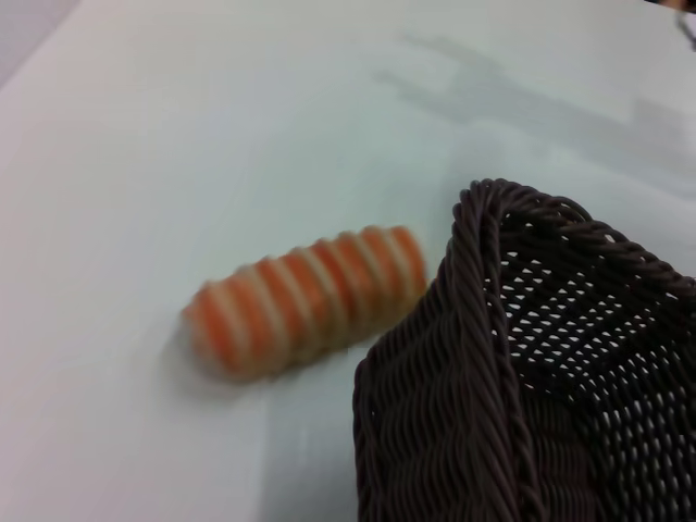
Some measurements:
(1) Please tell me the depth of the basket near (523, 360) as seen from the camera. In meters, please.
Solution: It's 0.38m away.
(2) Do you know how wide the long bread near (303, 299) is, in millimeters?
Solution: I'd say 70mm.
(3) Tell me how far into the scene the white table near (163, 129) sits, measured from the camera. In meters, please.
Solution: Estimated at 0.51m.
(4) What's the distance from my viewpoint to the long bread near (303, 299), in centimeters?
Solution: Somewhere near 39cm.
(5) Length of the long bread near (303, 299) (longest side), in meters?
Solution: Looks like 0.15m.
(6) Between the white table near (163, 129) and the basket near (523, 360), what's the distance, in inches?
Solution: Close to 12in.
